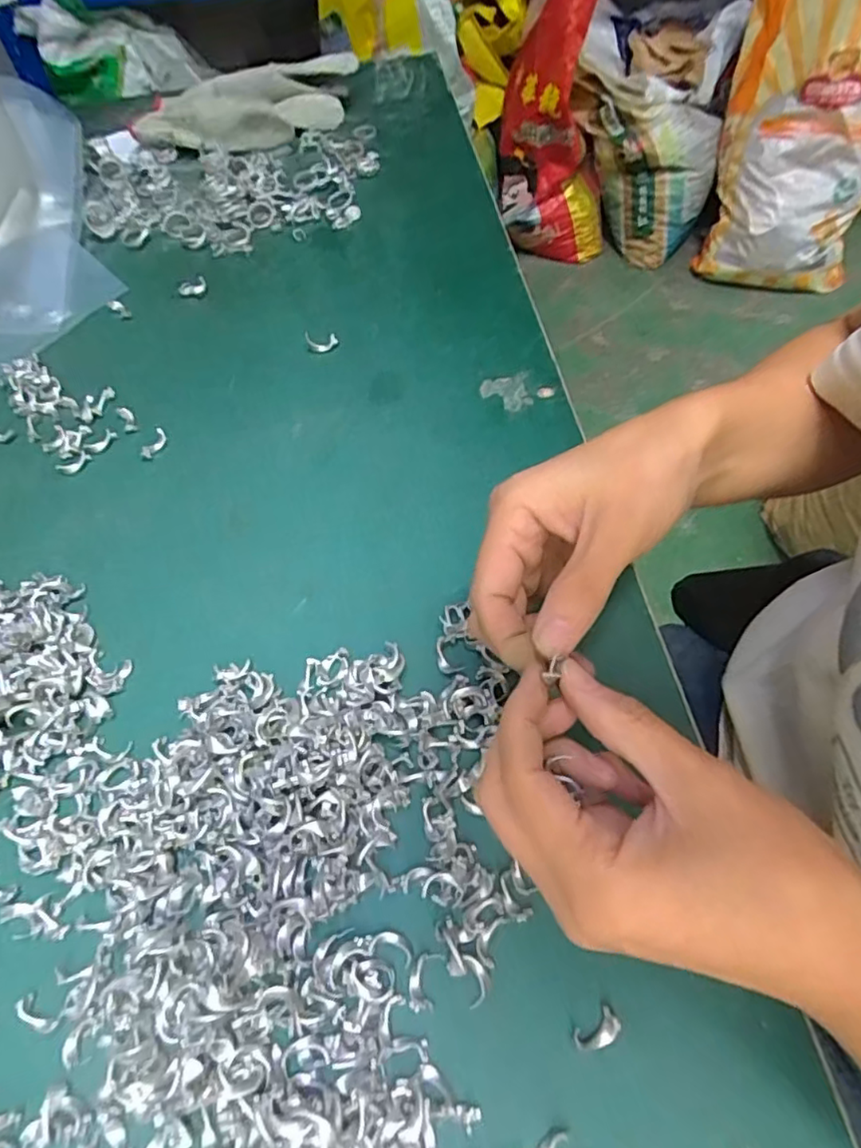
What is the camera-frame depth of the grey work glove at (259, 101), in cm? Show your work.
Edge pixels: (136, 121), (351, 74)
Real span parallel to the image plane ≈ 19.7 cm
Span in pixels = √((351 − 136)² + (121 − 74)²) = 220 px
Focal length ≈ 620 px
Distance = focal length × real span / span in pixels = 620 × 19.7 / 220 = 55.5 cm
